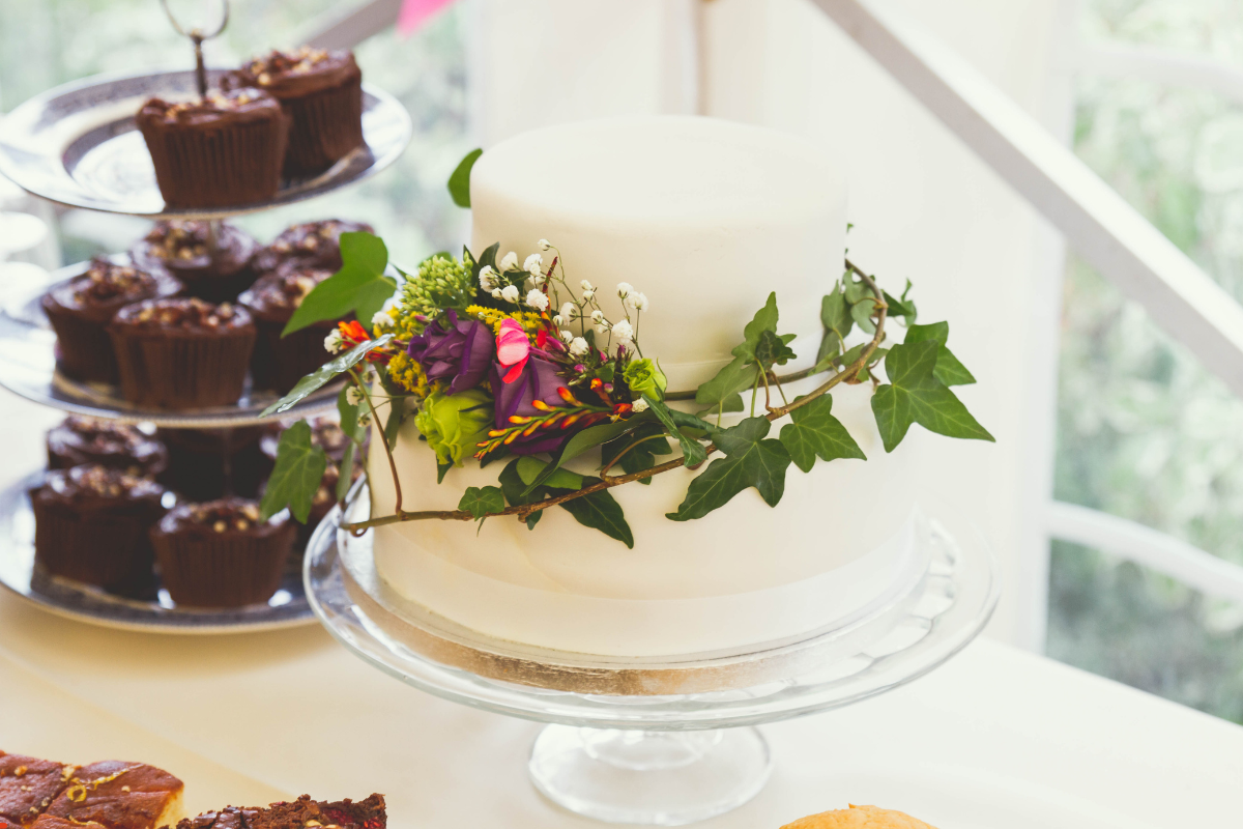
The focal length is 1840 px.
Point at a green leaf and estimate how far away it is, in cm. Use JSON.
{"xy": [325, 374], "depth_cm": 74.9}
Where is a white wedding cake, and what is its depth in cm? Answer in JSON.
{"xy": [702, 304], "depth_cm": 73.4}
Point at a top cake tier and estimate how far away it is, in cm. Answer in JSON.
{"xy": [676, 225], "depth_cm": 72.2}
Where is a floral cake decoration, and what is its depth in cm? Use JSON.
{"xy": [590, 384], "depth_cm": 71.4}
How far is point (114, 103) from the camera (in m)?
0.981
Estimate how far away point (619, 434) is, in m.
0.714
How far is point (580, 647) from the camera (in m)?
0.739
